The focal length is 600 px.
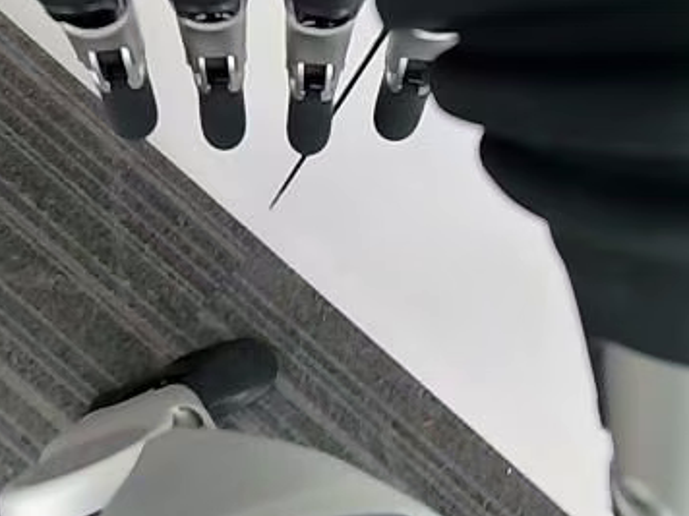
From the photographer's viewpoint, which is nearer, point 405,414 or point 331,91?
point 331,91

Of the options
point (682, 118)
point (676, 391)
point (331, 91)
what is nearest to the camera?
point (682, 118)

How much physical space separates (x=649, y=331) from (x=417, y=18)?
0.045 m

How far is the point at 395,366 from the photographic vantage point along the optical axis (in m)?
0.634

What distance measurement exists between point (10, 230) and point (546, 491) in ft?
1.994

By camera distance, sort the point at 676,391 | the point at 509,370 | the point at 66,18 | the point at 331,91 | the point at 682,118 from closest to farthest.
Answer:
1. the point at 682,118
2. the point at 676,391
3. the point at 66,18
4. the point at 331,91
5. the point at 509,370

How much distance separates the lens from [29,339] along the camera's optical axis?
587 mm

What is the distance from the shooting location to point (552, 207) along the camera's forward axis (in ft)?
0.229

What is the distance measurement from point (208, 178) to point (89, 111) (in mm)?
144

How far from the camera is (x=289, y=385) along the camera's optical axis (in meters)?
0.611

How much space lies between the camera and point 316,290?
24.84 inches

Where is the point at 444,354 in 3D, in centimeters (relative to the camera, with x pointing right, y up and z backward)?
(10.1, -9.8, -62.9)

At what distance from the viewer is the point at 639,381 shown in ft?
0.261

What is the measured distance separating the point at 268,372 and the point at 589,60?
57.0 cm

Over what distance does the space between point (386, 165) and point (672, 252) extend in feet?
1.206

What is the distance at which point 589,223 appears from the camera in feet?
0.220

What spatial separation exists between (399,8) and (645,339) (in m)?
0.048

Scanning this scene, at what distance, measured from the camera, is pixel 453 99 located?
0.071 metres

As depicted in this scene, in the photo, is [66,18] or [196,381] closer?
[66,18]

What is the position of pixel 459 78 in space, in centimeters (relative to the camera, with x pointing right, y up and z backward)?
(1.3, 2.0, -6.8)

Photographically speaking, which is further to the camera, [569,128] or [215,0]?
[215,0]

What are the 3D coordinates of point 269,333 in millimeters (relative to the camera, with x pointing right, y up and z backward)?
(-76, -76, -616)

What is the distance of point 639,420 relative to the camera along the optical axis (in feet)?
0.277
